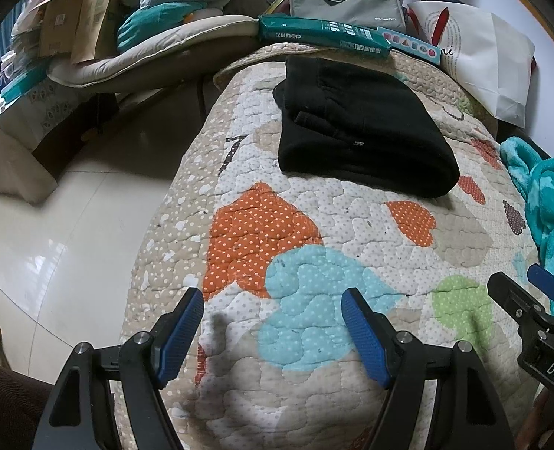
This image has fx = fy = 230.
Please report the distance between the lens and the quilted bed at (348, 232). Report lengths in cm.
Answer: approximately 16.9 cm
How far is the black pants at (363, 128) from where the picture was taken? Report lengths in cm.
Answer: approximately 17.4 cm
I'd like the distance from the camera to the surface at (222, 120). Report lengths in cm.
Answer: approximately 27.5 cm
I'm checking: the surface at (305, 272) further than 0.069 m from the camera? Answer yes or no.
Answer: yes
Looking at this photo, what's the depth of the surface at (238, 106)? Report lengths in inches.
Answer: approximately 11.1 in
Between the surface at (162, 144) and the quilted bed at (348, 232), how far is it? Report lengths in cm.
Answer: approximately 83.4 cm
